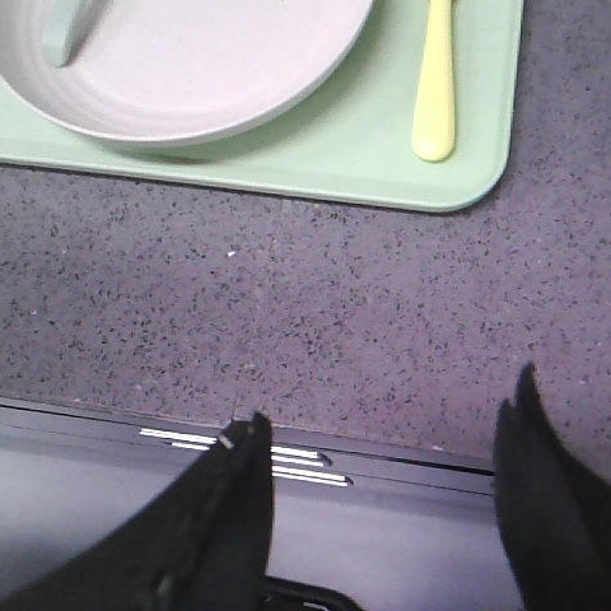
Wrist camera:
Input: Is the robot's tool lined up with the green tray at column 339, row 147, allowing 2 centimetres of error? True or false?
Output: false
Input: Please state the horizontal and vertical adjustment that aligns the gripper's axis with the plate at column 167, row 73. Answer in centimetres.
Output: left 11.8 centimetres, then up 6.1 centimetres
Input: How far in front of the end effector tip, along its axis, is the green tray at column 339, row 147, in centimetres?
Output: approximately 24.6 centimetres
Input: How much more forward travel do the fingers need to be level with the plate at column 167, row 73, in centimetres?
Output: approximately 28.1 centimetres
